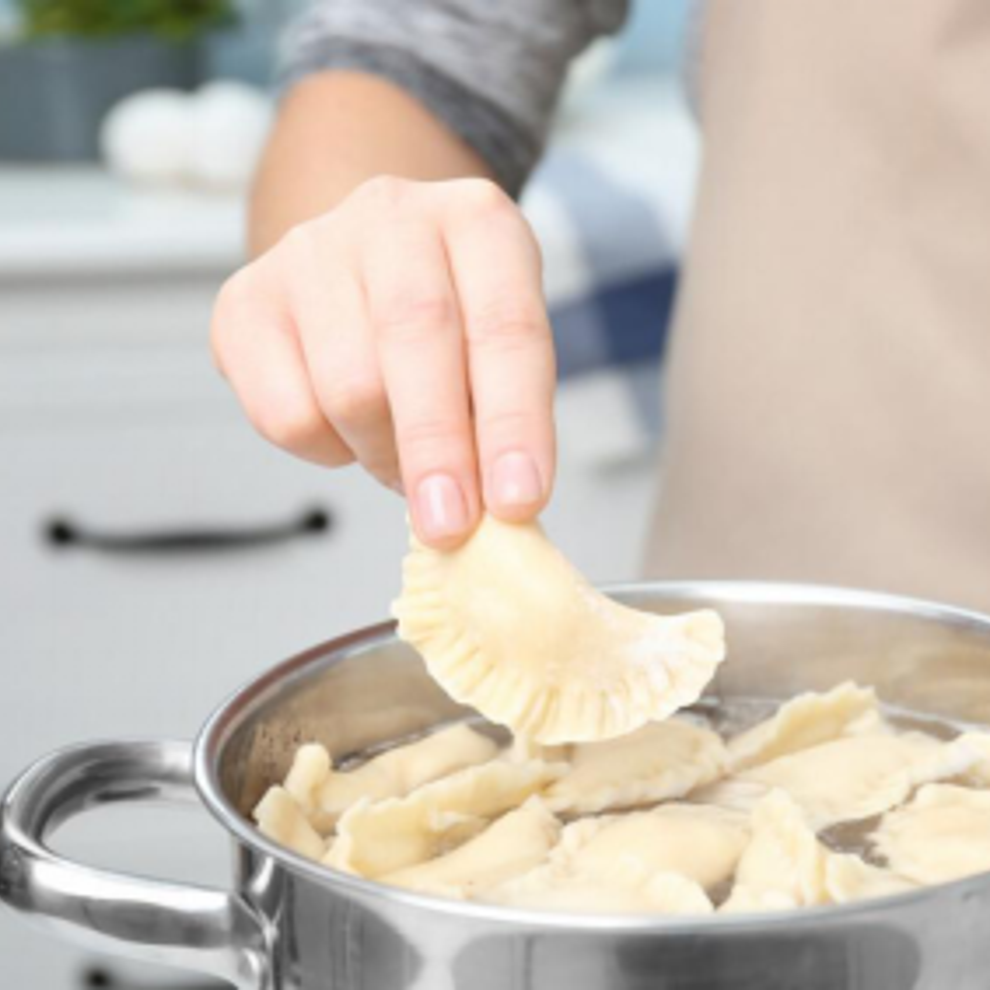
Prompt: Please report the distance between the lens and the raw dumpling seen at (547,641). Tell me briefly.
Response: 28.4 inches, roughly.

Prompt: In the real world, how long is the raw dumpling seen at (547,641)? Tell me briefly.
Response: Around 3.0 inches long.

